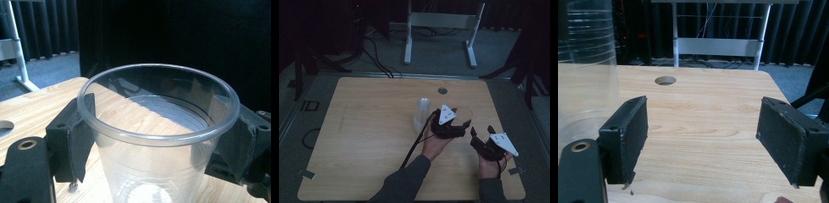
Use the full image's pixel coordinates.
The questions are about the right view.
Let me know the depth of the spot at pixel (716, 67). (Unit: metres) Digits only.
2.06

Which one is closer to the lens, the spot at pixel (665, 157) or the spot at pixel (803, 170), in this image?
spot at pixel (803, 170)

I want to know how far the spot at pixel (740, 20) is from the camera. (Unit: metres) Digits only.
1.94

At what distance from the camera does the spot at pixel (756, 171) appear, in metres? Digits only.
0.22

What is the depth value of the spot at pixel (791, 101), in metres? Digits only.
1.50

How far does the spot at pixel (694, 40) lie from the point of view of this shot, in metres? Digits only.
1.66

